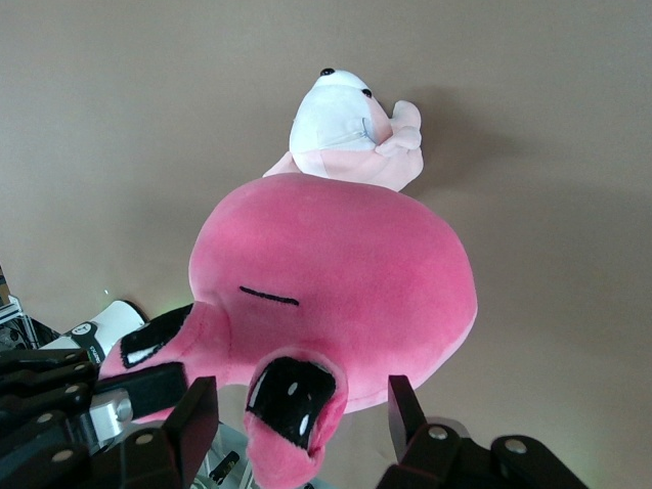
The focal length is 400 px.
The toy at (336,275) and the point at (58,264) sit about 114.6 cm from each other.
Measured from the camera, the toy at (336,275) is 21.8 cm away.
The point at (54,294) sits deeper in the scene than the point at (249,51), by 61.3 cm.
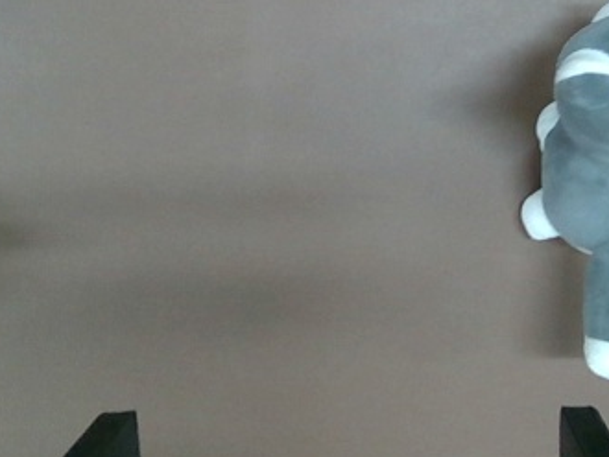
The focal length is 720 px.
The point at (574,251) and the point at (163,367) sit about 35.4 cm from each other.
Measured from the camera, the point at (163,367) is 62.3 cm away.
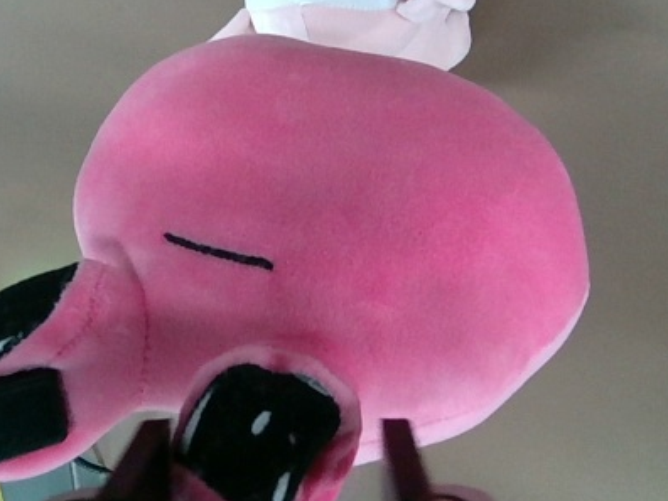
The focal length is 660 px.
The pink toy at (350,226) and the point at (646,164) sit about 36.2 cm from each other.
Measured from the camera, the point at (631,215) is 48.1 cm away.
